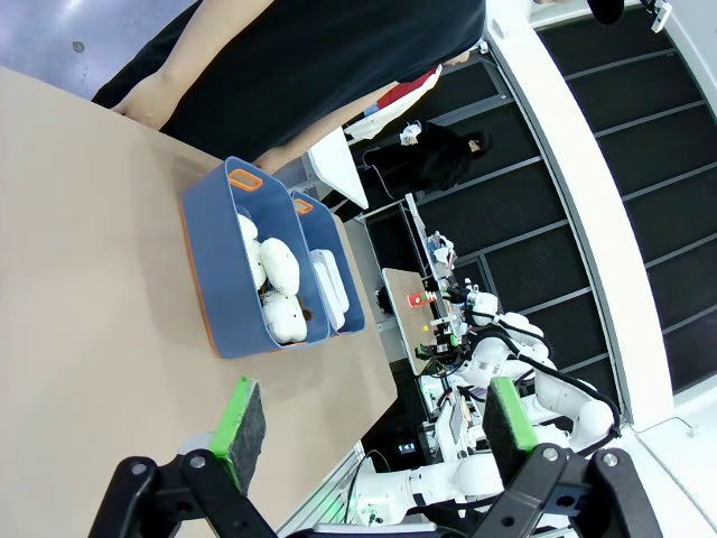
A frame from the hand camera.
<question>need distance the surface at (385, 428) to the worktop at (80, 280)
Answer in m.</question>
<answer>2.448 metres</answer>
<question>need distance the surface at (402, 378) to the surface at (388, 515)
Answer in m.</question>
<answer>1.337 metres</answer>
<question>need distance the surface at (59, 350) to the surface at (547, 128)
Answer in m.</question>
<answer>4.953 metres</answer>
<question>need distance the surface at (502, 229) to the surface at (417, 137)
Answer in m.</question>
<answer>2.080 metres</answer>
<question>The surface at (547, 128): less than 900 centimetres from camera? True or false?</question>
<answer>true</answer>
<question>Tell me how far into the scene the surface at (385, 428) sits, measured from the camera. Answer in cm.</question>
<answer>253.1 centimetres</answer>
